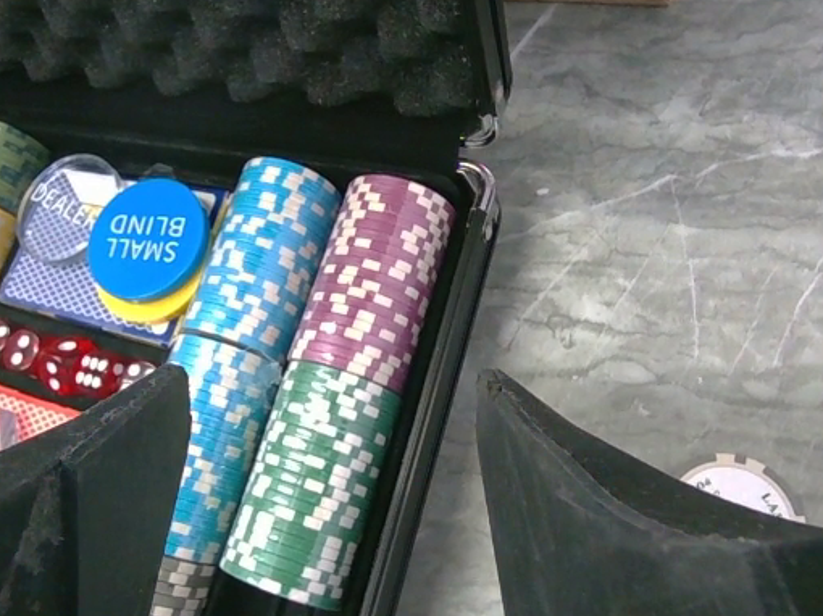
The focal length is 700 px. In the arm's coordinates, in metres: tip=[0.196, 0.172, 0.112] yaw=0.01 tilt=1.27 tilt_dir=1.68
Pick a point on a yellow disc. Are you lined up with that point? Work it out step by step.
Yellow disc: pixel (160, 310)
Spot straight below the gripper: (414, 443)
Gap right in the picture ~ -0.094 m
Gap up in the picture ~ 0.054 m
Picture right, in the arm's axes = (cos(yaw), sin(yaw)) = (cos(0.01), sin(0.01)) = (1.000, 0.010)
Picture up, in the arm's axes = (-sin(yaw), cos(yaw)) = (-0.010, 1.000)
Move = gap right * picture right + gap up * picture up = -0.094 * (1.000, 0.010) + 0.054 * (-0.010, 1.000) = (-0.095, 0.053) m
Goal = tip + move = (0.196, 0.172) + (-0.095, 0.053) = (0.101, 0.225) m
Distance to move = sqrt((-0.095)**2 + 0.053**2) = 0.109 m
Lined up (within 0.02 m)? 0.109 >= 0.02, so no
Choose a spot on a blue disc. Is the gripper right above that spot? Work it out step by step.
Blue disc: pixel (150, 233)
Spot straight below the gripper: (414, 443)
Gap right in the picture ~ -0.098 m
Gap up in the picture ~ 0.083 m
Picture right, in the arm's axes = (cos(yaw), sin(yaw)) = (cos(0.01), sin(0.01)) = (1.000, 0.010)
Picture up, in the arm's axes = (-sin(yaw), cos(yaw)) = (-0.010, 1.000)
Move = gap right * picture right + gap up * picture up = -0.098 * (1.000, 0.010) + 0.083 * (-0.010, 1.000) = (-0.099, 0.082) m
Goal = tip + move = (0.196, 0.172) + (-0.099, 0.082) = (0.097, 0.254) m
Distance to move = sqrt((-0.099)**2 + 0.082**2) = 0.129 m
Lined up (within 0.02 m)? 0.129 >= 0.02, so no
